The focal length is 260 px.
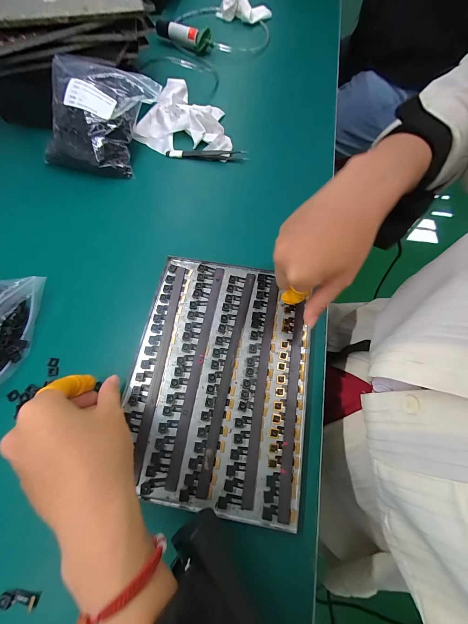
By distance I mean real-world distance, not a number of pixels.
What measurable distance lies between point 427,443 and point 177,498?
0.663 ft

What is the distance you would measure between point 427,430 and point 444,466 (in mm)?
20

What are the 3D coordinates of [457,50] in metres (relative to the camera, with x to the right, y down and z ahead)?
(0.648, -0.757, 0.762)

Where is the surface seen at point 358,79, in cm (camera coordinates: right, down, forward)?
(34.3, -64.1, 72.7)

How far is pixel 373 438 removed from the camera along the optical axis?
8.50 inches

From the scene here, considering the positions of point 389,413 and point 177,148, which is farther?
point 177,148

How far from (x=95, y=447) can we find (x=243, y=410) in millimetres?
134

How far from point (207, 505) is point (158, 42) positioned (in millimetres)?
782

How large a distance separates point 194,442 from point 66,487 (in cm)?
11.4

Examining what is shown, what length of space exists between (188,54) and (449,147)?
21.69 inches

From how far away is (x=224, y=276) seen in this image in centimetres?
32.1

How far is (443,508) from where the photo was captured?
0.505ft

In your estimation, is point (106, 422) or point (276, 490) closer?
point (106, 422)

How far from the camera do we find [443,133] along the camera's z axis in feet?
0.720

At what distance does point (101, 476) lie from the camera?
0.161 metres

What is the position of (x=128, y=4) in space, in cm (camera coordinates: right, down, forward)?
(-15.0, -43.8, 37.6)

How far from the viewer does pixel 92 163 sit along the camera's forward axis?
368 millimetres

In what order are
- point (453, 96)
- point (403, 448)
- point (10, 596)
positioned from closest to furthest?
point (403, 448), point (10, 596), point (453, 96)

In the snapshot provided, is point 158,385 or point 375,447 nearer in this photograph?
point 375,447

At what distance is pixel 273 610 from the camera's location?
19.2 centimetres

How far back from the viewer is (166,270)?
12.74 inches

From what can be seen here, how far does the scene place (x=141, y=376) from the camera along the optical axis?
0.274 m

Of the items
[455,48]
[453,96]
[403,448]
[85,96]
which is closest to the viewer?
[403,448]
